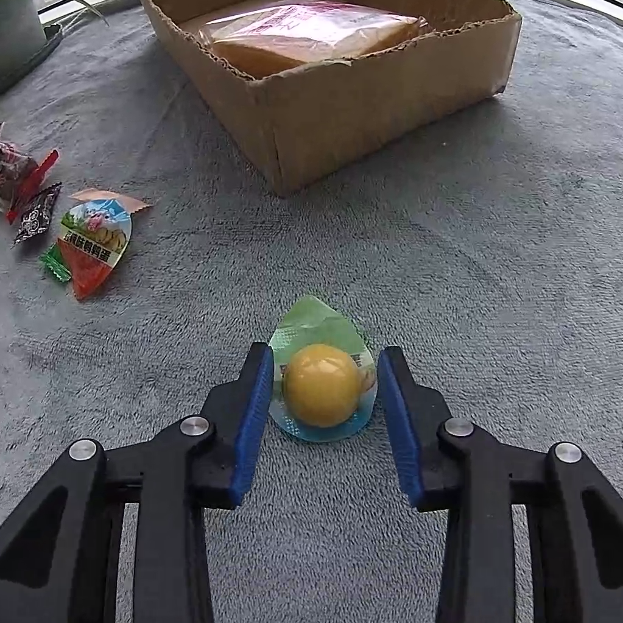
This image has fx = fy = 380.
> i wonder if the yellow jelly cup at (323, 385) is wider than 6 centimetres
no
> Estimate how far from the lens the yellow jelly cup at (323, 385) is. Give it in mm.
109 millimetres
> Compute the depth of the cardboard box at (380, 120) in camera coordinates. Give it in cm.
15.9 centimetres
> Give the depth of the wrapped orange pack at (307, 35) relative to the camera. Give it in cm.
15.9 centimetres
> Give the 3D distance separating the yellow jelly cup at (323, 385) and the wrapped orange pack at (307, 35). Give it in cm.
15.5 centimetres
